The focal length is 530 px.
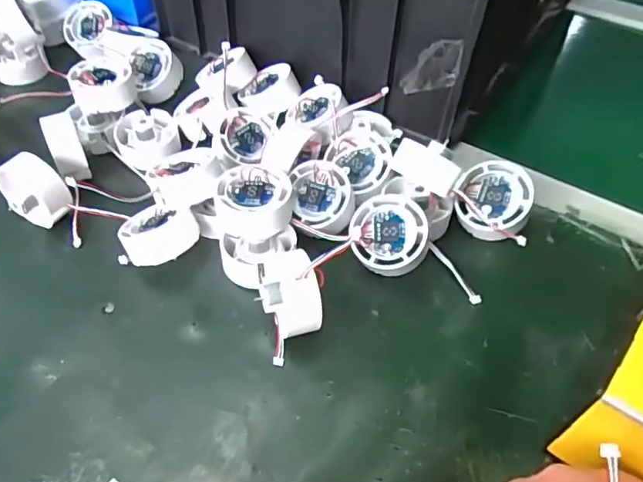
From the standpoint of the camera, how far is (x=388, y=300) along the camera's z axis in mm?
383

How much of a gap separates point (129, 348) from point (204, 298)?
0.202 ft

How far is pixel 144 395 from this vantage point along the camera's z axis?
32.6cm

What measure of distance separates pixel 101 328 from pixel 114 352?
0.022m

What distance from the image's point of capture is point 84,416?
1.020ft

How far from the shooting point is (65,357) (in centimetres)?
34.2

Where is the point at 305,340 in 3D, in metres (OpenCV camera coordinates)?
(-0.011, 0.068, 0.358)

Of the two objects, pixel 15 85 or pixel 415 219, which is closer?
pixel 415 219

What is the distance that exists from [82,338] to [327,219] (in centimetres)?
19.1

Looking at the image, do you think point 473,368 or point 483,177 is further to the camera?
point 483,177

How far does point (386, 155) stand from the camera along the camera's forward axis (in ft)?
1.409

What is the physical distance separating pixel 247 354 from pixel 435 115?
27.0 cm

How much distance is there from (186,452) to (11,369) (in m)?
0.137

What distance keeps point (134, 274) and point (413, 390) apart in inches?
8.46

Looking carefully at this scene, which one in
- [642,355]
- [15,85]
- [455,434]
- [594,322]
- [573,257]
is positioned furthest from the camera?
[15,85]

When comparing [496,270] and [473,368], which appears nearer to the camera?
[473,368]

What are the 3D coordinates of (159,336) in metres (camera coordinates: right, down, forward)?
(-0.111, 0.066, 0.357)

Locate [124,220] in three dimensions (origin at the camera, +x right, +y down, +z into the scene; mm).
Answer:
(-148, -15, 395)

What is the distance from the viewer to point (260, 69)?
0.516 meters

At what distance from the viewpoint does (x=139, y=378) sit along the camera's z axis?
0.333m

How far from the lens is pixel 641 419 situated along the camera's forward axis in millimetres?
247

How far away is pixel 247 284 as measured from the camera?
37.5 centimetres

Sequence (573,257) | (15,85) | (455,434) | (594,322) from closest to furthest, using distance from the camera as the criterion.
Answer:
(455,434) < (594,322) < (573,257) < (15,85)
